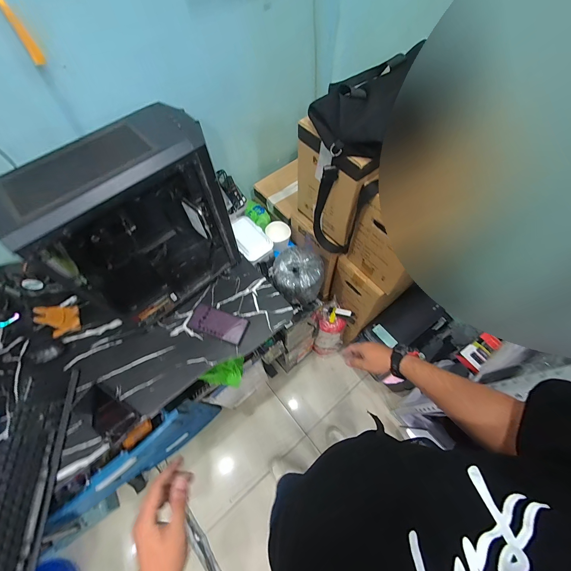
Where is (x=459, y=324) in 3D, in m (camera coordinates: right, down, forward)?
(0.821, 0.185, 1.308)

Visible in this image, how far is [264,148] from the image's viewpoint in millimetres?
1121

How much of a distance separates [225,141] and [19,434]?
1017 millimetres

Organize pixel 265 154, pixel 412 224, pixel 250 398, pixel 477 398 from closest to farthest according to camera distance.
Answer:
pixel 477 398 → pixel 412 224 → pixel 265 154 → pixel 250 398

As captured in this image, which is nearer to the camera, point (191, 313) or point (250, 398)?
point (191, 313)

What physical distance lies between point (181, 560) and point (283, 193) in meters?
1.020

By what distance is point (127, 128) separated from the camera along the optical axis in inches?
21.39

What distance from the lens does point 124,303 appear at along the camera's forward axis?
0.814 m

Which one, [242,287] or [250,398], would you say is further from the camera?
[250,398]

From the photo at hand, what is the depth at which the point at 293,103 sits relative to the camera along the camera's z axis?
1.066 m

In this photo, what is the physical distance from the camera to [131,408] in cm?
72.6

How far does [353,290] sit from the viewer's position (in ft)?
3.555

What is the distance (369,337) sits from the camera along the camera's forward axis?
49.25 inches

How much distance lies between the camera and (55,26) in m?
0.565

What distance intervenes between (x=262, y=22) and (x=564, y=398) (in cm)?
106.7

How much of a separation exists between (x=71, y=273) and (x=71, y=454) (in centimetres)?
46.6

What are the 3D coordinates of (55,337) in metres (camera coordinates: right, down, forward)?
(-0.648, 0.148, 0.799)

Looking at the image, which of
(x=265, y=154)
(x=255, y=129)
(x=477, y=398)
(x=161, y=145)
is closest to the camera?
(x=477, y=398)

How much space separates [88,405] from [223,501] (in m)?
0.740

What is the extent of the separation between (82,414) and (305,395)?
960mm

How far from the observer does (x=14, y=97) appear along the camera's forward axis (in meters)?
0.588

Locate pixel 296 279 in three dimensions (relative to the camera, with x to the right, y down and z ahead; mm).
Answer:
(35, -18, 865)

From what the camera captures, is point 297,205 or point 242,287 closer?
point 242,287
